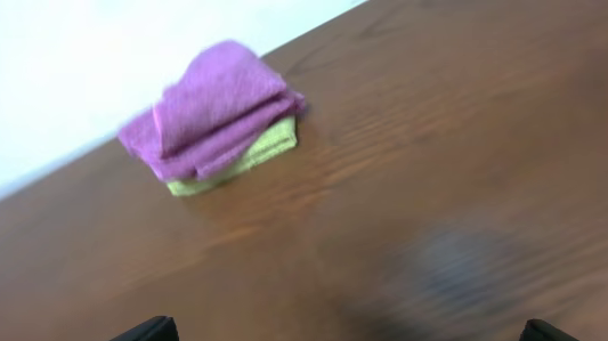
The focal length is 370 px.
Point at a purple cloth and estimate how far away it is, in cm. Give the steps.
Position in the image: (230, 97)
Endpoints: (155, 174), (267, 66)
Apparent size = sqrt((267 - 155)^2 + (174 - 66)^2) = 156 px
Physical size: about 15.3 cm
Distance = focal length * physical size / apparent size = 370 * 15.3 / 156 = 36.3 cm
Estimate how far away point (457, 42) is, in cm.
41.9
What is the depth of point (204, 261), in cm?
34.0
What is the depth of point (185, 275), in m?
0.34
